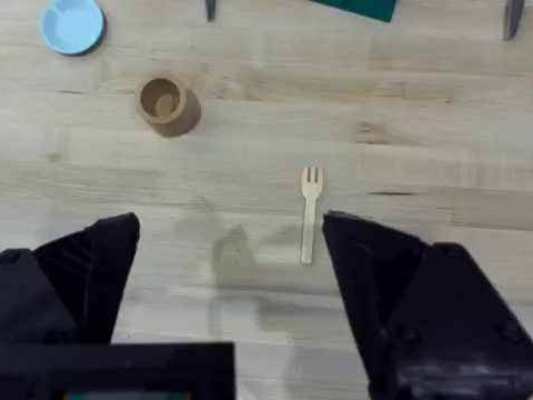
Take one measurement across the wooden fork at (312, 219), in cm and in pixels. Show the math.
Physical span ≈ 10.1 cm
Edge pixels: (312, 167), (312, 253)
Apparent span = 253 - 167 = 86 px
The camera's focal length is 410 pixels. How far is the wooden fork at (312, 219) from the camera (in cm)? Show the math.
Depth = focal length × physical span / apparent span = 410 × 10.1 / 86 = 48.2 cm
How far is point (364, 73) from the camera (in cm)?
49.1
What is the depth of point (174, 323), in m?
0.465
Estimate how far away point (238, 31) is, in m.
0.505
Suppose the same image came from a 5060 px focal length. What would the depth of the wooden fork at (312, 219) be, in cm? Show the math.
Depth = focal length × physical span / apparent span = 5060 × 10.1 / 86 = 594.3 cm
